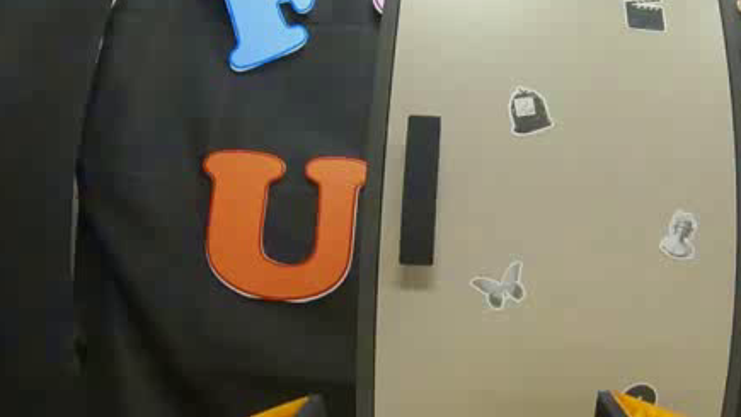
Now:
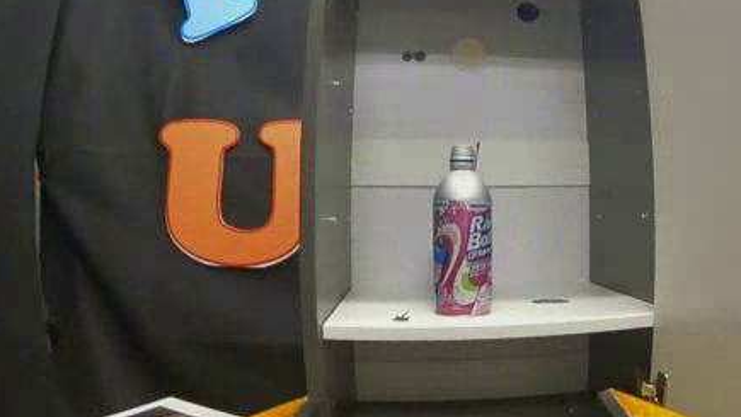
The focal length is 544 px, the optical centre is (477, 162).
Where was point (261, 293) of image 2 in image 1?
[303, 328]
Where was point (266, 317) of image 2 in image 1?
[308, 352]
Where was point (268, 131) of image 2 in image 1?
[314, 167]
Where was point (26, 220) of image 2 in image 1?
[62, 239]
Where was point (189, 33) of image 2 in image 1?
[238, 61]
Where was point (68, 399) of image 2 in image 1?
out of view
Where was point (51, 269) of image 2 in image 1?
[85, 289]
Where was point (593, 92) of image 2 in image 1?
hidden
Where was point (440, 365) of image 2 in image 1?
hidden
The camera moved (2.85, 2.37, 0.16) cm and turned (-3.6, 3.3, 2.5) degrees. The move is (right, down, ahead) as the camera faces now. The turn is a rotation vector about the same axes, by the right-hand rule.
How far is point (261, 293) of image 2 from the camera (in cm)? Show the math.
In image 1: (303, 328)
Lens distortion: too large to triangulate
Estimated depth ≈ 83.0 cm
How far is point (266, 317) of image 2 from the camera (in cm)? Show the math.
In image 1: (308, 352)
Lens distortion: too large to triangulate
Estimated depth ≈ 82.4 cm
